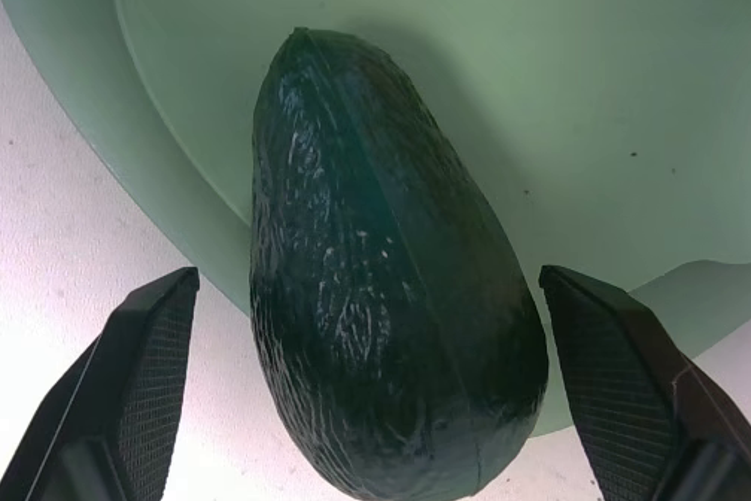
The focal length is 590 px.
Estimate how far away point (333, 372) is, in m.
0.09
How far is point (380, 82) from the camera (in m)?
0.10
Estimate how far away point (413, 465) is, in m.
0.10
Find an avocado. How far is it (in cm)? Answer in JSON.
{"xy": [391, 282], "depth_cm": 8.9}
